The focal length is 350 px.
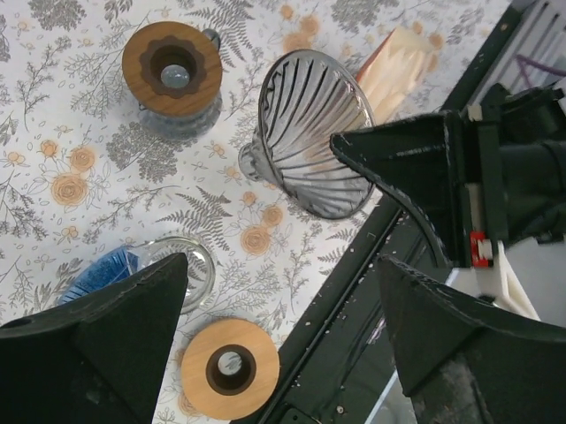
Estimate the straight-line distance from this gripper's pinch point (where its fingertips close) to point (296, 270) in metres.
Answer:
0.334

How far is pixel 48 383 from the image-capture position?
0.202 ft

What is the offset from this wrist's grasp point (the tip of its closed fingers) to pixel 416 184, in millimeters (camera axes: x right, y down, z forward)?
(90, -40, 79)

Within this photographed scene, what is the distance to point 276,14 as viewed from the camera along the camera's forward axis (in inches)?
19.82

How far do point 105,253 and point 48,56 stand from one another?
257 millimetres

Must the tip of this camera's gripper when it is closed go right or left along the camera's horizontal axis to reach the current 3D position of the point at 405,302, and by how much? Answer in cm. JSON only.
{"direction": "right", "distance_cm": 4.1}

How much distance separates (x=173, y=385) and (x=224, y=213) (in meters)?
0.225

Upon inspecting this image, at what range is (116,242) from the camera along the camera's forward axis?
16.74 inches

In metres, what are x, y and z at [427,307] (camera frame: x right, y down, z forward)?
(0.040, 0.026, 0.095)

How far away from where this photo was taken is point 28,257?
400mm

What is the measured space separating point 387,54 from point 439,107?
0.653 feet

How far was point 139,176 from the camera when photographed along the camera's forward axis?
438 millimetres

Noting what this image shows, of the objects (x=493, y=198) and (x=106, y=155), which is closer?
(x=493, y=198)

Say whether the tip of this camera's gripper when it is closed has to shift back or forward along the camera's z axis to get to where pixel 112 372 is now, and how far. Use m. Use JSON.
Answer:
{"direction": "back", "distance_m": 0.065}

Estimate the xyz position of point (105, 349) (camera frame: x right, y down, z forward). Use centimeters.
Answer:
(-4.2, 3.2, 8.1)

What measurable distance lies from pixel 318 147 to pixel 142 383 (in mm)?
201

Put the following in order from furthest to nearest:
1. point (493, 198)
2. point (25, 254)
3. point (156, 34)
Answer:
point (25, 254)
point (156, 34)
point (493, 198)

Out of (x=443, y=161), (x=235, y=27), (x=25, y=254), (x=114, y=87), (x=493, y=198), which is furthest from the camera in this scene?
(x=235, y=27)

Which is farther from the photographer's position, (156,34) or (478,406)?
(156,34)

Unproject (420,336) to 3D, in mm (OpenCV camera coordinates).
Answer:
(40, 35, 100)

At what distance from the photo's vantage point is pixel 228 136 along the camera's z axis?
47.0 cm

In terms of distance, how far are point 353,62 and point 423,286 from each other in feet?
1.645

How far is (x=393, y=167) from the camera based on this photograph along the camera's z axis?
9.28 inches

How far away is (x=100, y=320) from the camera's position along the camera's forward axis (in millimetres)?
78

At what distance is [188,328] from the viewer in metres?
0.437

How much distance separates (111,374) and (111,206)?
1.273ft

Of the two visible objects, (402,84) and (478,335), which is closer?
(478,335)
